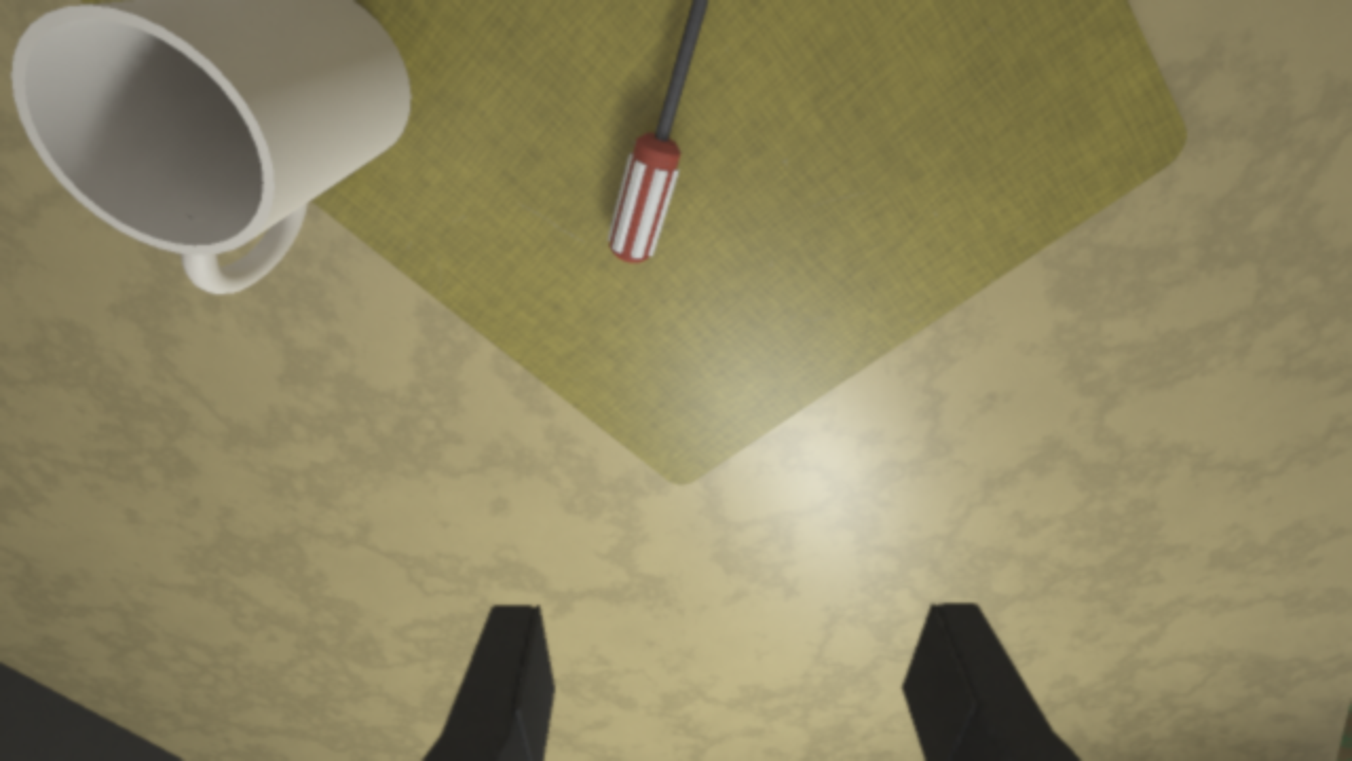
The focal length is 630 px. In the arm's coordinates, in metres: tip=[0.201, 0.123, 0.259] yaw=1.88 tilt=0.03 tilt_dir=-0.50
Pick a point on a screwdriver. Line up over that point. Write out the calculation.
Screwdriver: at (653, 163)
Spot straight below the gripper: (704, 196)
Error right in the picture ≈ -0.023 m
Error up in the picture ≈ 0.021 m
Picture right, in the arm's axes = (cos(yaw), sin(yaw)) = (cos(1.88), sin(1.88)) = (-0.304, 0.953)
Picture up, in the arm's axes = (-sin(yaw), cos(yaw)) = (-0.953, -0.304)
Move = error right × picture right + error up × picture up = -0.023 × (-0.304, 0.953) + 0.021 × (-0.953, -0.304) = (-0.013, -0.028) m
Target = tip + move = (0.201, 0.123) + (-0.013, -0.028) = (0.188, 0.095) m
Length of the move = √((-0.013)² + (-0.028)²) = 0.031 m
Already lined up (within 0.02 m)? 0.031 ≥ 0.02, so no
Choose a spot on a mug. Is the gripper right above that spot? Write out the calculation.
Mug: at (184, 130)
Spot straight below the gripper: (704, 196)
Error right in the picture ≈ -0.190 m
Error up in the picture ≈ 0.042 m
Picture right, in the arm's axes = (cos(yaw), sin(yaw)) = (cos(1.88), sin(1.88)) = (-0.304, 0.953)
Picture up, in the arm's axes = (-sin(yaw), cos(yaw)) = (-0.953, -0.304)
Move = error right × picture right + error up × picture up = -0.190 × (-0.304, 0.953) + 0.042 × (-0.953, -0.304) = (0.018, -0.194) m
Target = tip + move = (0.201, 0.123) + (0.018, -0.194) = (0.219, -0.071) m
Length of the move = √(0.018² + (-0.194)²) = 0.195 m
Lined up (within 0.02 m)? 0.195 ≥ 0.02, so no
